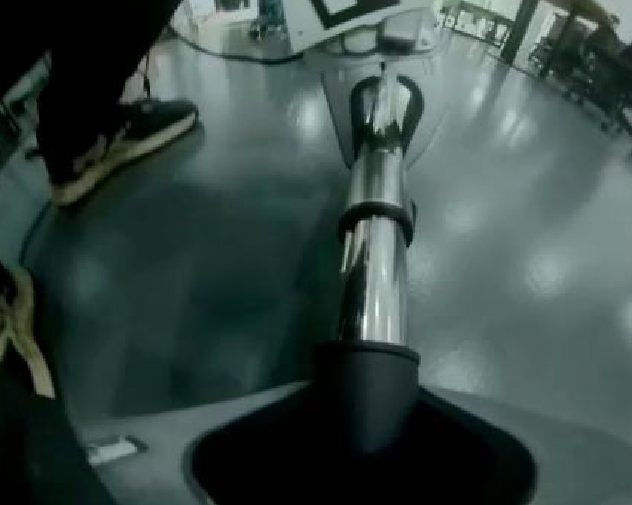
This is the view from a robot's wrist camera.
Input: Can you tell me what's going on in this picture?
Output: A shiny metal pole with black fittings stretches out over a smooth floor, with people's legs and sneakers on the left and furniture in the background.
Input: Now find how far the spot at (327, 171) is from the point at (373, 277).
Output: 20 cm.
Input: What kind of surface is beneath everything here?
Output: A smooth, shiny indoor floor
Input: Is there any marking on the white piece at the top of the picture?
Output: Yes, it has part of a thick black angular outline on it.
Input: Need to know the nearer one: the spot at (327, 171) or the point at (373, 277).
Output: The point at (373, 277).
